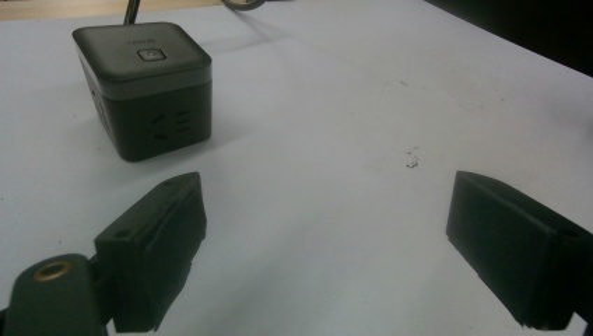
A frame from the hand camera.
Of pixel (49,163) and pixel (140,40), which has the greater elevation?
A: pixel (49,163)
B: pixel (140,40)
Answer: B
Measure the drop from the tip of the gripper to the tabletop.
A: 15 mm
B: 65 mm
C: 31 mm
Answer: B
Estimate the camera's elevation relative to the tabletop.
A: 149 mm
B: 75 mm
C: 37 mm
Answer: A
